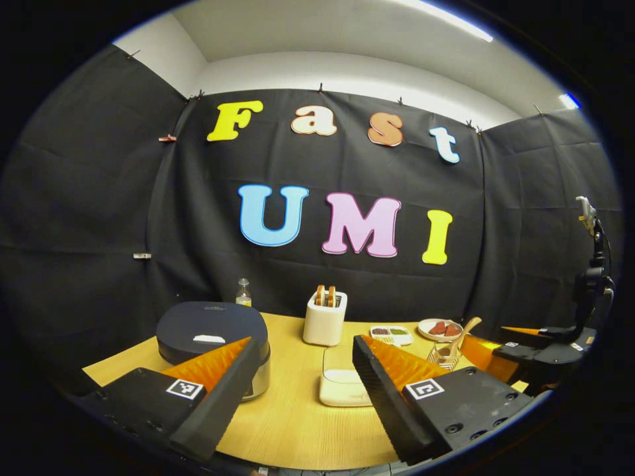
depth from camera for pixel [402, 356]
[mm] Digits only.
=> 105
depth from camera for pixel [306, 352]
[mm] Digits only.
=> 567
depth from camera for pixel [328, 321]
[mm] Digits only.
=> 612
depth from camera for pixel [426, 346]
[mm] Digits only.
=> 593
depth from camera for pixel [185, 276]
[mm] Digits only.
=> 915
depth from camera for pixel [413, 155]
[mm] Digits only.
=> 934
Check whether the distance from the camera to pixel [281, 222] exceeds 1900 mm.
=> No.
